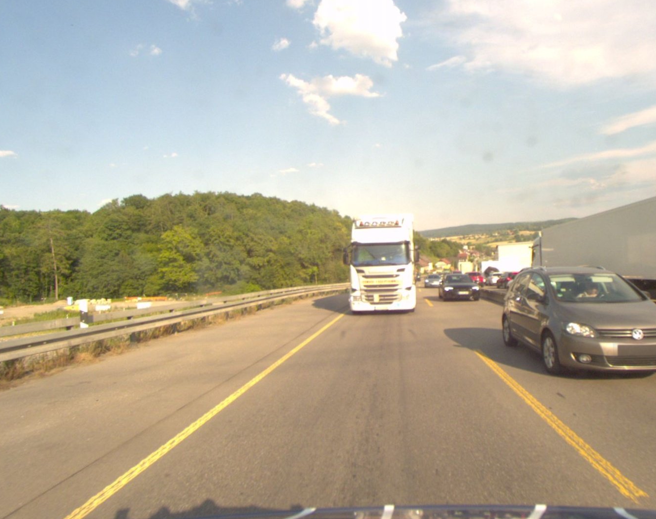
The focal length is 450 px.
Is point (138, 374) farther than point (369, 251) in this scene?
No

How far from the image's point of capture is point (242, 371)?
27.1 ft

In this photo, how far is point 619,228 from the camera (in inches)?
650

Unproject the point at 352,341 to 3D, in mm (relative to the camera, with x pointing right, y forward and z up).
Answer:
(682, 11199, -2062)

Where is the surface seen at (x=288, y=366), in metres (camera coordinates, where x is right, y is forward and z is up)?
(-0.68, 8.49, -2.01)

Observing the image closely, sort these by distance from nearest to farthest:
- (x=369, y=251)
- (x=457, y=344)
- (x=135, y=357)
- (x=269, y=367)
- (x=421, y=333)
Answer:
(x=269, y=367), (x=457, y=344), (x=135, y=357), (x=421, y=333), (x=369, y=251)

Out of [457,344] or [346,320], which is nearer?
[457,344]

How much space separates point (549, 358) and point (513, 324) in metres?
1.47

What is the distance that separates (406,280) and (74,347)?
11.3m

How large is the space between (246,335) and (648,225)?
14.1 meters

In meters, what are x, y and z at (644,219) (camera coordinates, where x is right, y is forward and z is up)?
(11.40, 14.72, 1.45)

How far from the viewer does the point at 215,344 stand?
11.8 meters

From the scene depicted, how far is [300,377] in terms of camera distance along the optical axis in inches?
297

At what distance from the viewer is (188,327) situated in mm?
15338

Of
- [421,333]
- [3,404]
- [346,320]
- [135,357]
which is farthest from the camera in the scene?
[346,320]

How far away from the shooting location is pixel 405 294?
17.2 metres

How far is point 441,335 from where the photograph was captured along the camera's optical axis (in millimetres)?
11260

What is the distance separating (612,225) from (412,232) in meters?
8.35

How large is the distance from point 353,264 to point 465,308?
18.9ft

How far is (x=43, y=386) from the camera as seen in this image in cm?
808

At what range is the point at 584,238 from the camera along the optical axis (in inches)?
781

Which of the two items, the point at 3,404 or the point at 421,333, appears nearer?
the point at 3,404

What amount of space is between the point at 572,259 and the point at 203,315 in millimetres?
17726
